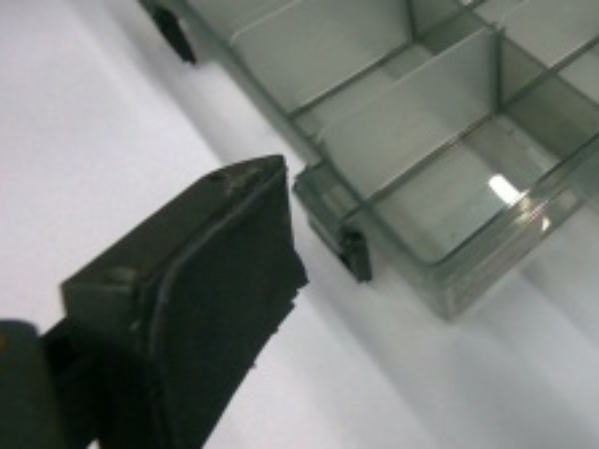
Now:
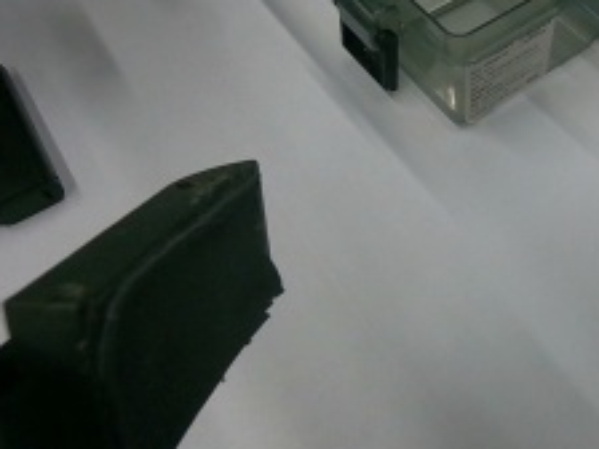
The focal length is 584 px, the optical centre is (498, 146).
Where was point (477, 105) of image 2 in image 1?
[462, 302]
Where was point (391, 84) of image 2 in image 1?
[366, 276]
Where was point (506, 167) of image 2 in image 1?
[500, 371]
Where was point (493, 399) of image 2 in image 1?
out of view
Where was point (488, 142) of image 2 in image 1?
[478, 339]
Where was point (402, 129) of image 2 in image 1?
[381, 327]
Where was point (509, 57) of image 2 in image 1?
[495, 254]
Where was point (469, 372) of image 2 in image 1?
out of view
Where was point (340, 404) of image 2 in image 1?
out of view
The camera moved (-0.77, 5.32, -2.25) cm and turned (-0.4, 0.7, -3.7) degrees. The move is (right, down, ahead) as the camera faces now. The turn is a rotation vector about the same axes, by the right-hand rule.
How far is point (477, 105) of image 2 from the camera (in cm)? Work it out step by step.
Same point in image 1: (462, 302)
Lens distortion: small
Without the rotation = (462, 302) rotated by (0.4, -0.7, 3.7) degrees = (445, 295)
Shift in y = 295 - 105 = 190 px
Pixels from centre = 295 - 146 = 149 px
Depth = (focal length · move down - pixels from centre · move ahead) / shift = (584 · 5.32 - 149 · (-2.25)) / 190 = (3106.88 - (-335.25)) / 190 = 3442.13 / 190 = 18.1 cm
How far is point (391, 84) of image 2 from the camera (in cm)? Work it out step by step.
Same point in image 1: (366, 276)
Lens distortion: small
Without the rotation = (366, 276) rotated by (0.4, -0.7, 3.7) degrees = (351, 263)
Shift in y = 263 - 84 = 179 px
Pixels from centre = 263 - 146 = 117 px
Depth = (focal length · move down - pixels from centre · move ahead) / shift = (584 · 5.32 - 117 · (-2.25)) / 179 = (3106.88 - (-263.25)) / 179 = 3370.13 / 179 = 18.8 cm
